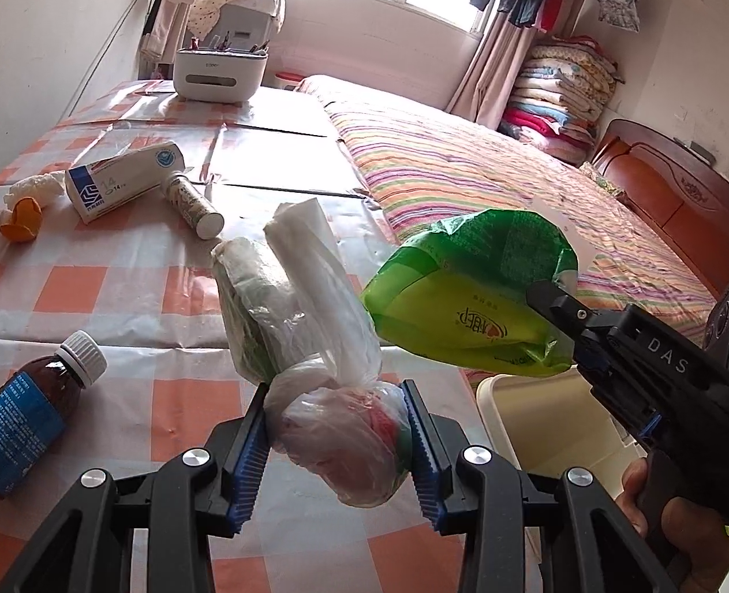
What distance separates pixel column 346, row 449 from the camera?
93 millimeters.
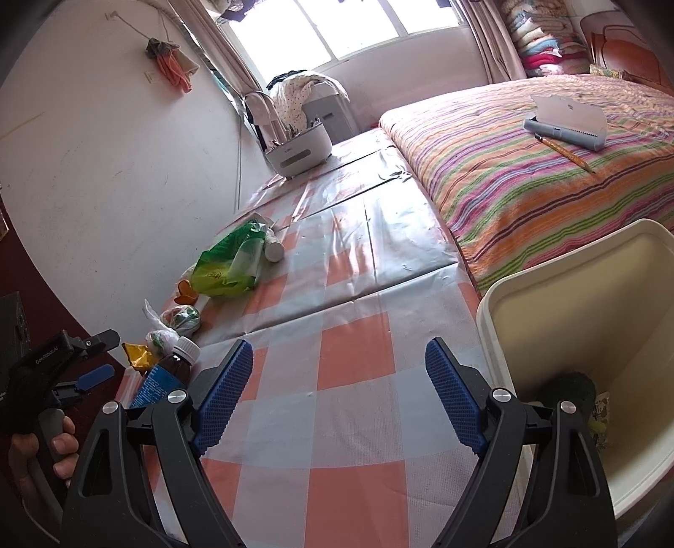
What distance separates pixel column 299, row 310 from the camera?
246 millimeters.
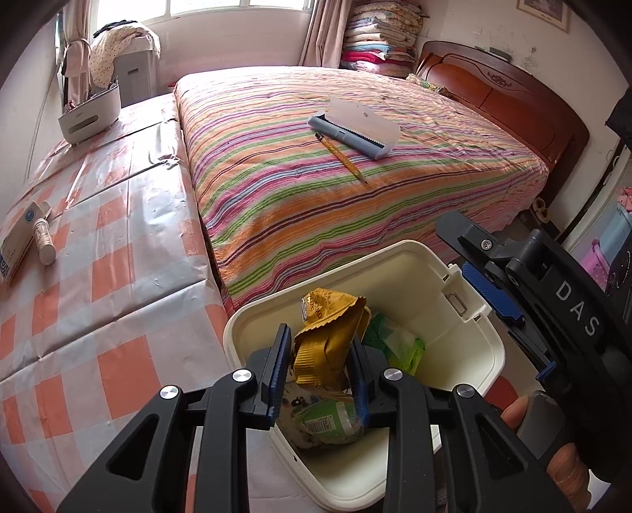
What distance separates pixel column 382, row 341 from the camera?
282 millimeters.
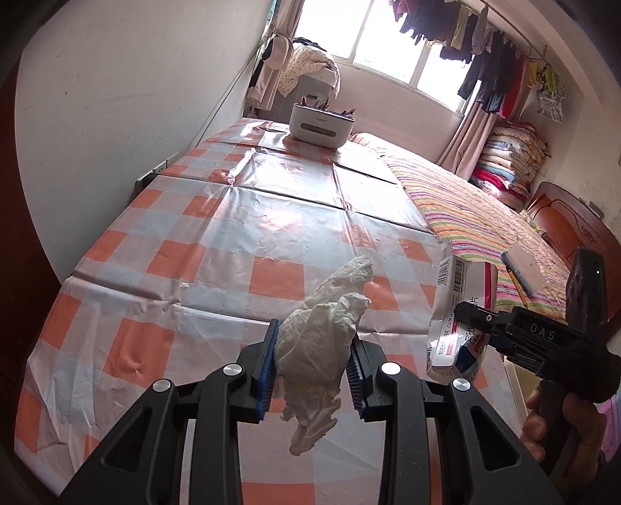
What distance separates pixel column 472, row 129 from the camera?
1957 millimeters.
